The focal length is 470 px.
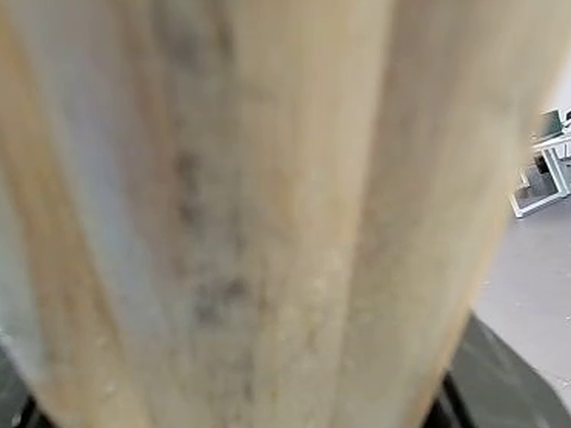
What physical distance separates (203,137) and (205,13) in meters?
0.011

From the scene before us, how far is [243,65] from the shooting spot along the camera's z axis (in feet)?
0.134

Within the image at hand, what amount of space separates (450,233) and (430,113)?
0.045 ft

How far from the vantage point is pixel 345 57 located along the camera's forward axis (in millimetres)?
42

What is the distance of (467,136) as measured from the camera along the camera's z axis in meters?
0.047

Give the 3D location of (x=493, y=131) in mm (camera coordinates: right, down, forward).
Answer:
(20, -8, 47)

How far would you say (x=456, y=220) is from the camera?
0.051 meters

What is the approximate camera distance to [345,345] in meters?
0.056

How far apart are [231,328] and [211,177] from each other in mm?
19

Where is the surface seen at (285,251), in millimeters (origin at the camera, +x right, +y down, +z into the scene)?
(0, 4, 50)

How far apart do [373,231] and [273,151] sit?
0.046 ft

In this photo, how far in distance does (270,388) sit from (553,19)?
4.8cm

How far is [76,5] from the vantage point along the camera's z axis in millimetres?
38

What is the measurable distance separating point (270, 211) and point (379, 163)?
1.2 centimetres

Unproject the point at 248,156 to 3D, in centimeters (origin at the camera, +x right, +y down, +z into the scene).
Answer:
(-0.4, -0.6, 4.4)

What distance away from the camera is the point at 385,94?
0.143 ft

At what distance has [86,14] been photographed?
0.038 metres

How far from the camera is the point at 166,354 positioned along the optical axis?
55 mm
